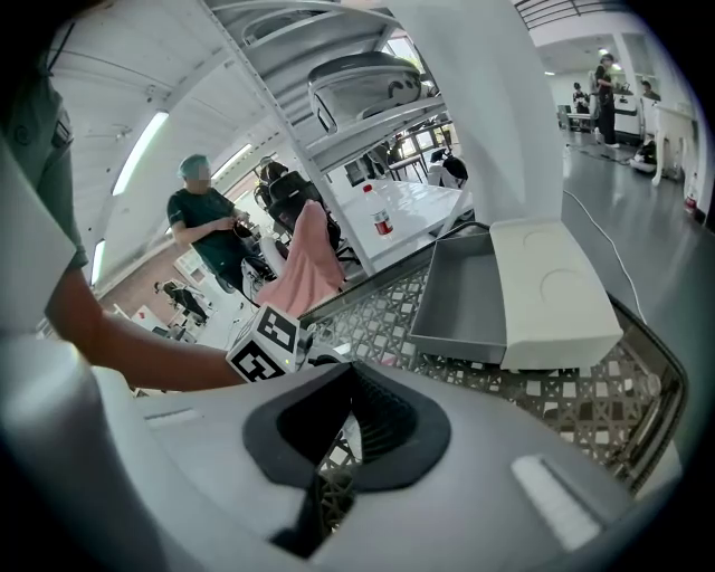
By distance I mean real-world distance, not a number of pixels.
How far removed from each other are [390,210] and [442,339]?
2.769 feet

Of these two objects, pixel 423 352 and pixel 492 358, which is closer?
pixel 492 358

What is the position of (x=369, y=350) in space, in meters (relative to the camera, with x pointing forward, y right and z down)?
(0.324, 0.028, 0.137)

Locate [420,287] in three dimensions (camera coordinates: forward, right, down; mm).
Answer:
(375, 151, 14)

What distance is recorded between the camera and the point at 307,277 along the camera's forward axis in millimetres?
1074

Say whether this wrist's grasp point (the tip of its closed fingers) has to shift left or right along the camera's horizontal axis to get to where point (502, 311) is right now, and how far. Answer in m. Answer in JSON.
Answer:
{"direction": "right", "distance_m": 0.244}

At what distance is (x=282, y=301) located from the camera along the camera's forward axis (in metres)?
1.099

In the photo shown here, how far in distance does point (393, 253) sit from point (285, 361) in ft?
1.836

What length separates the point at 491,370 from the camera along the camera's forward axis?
0.191 m

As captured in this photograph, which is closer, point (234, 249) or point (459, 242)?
point (459, 242)

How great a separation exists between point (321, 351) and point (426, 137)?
4.993 metres

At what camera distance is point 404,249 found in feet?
2.106

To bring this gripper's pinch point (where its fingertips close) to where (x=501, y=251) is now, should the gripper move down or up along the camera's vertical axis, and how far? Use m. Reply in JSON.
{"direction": "up", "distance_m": 0.103}

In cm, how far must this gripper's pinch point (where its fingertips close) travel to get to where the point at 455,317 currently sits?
24.0

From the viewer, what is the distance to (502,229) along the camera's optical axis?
251mm

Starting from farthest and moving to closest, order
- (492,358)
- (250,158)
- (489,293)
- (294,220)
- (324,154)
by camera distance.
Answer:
(250,158) > (294,220) > (324,154) > (489,293) > (492,358)

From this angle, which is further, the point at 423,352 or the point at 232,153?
the point at 232,153

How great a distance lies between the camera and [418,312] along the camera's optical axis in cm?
25.0

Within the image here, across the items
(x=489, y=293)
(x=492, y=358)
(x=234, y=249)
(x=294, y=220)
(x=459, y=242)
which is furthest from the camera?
(x=294, y=220)

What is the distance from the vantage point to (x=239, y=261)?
1126 millimetres

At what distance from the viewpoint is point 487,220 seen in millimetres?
461

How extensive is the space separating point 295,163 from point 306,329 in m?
4.907

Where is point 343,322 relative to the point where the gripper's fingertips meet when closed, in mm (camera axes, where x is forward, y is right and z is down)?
(308, -22, 49)

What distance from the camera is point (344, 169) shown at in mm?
3513

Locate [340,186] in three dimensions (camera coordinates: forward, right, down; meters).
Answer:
(3.621, -0.347, -2.229)

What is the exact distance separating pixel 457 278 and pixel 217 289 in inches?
199.21

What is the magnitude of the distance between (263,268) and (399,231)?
1.059m
